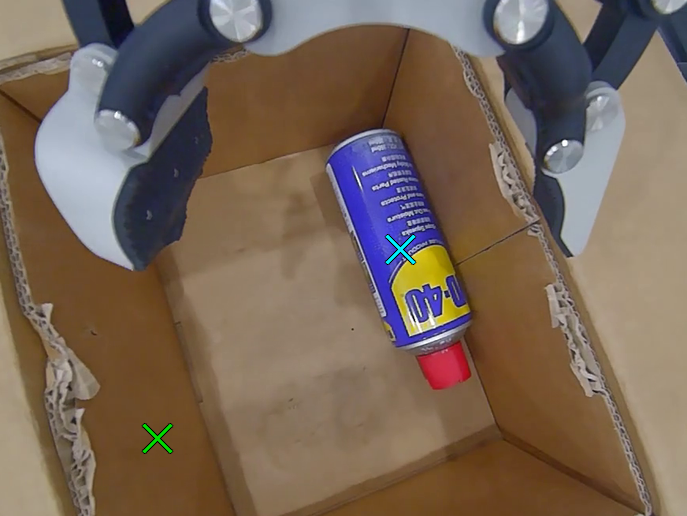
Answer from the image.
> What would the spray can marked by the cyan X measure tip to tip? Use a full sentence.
The longest measurement of the spray can marked by the cyan X is around 19.2 cm.
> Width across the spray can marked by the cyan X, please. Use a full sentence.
The real width of the spray can marked by the cyan X is roughly 6.1 cm.
